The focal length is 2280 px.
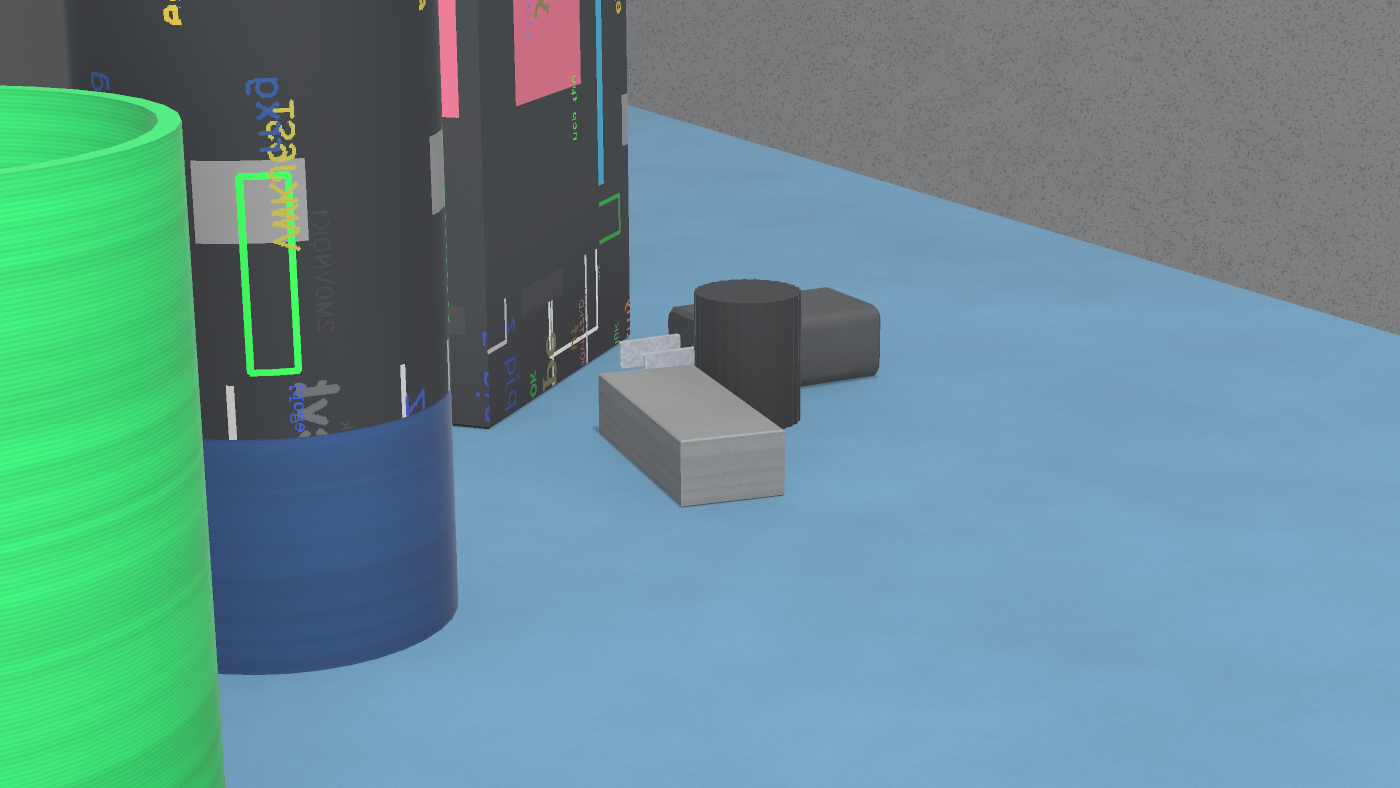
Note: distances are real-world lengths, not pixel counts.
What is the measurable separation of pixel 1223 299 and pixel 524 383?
21.1 cm

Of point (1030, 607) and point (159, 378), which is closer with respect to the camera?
point (159, 378)

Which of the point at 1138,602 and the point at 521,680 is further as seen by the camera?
the point at 1138,602

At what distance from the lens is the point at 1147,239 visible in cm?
290.1

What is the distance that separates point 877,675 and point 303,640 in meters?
0.094

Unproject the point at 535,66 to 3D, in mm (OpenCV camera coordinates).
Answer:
(-37, -74, 512)

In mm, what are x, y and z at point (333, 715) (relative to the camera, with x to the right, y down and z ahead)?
(-57, 50, 356)

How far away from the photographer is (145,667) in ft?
0.966

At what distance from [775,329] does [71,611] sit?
23.9cm

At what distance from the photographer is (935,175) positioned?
3.027 metres

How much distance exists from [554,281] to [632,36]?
2.718 metres

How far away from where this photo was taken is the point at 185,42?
34.4cm

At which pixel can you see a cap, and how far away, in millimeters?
(752, 343), 497 millimeters

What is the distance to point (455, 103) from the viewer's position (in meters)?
0.487

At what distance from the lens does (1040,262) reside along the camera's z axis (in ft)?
2.198

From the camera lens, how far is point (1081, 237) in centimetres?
294.5

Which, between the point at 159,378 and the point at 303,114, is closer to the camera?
the point at 159,378

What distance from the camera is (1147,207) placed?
9.486ft
